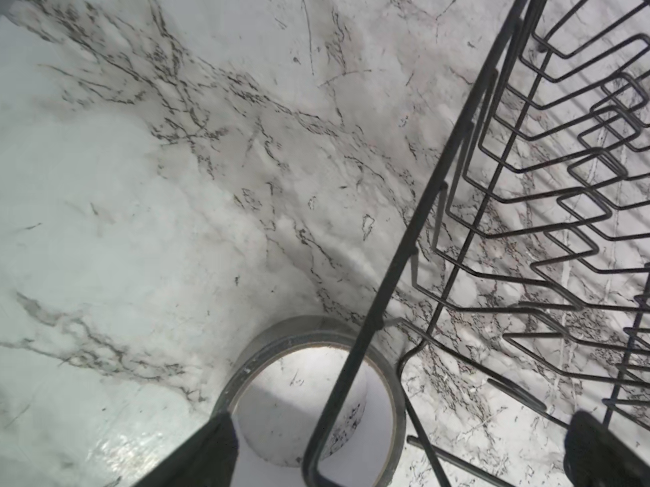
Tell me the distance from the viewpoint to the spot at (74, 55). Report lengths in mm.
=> about 205 mm
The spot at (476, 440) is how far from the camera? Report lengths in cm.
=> about 22.3 cm
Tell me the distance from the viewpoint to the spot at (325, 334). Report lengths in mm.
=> about 165 mm
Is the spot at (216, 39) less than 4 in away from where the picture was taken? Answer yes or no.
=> no
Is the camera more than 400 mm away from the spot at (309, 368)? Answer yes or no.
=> no
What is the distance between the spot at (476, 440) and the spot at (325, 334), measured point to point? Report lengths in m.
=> about 0.152 m
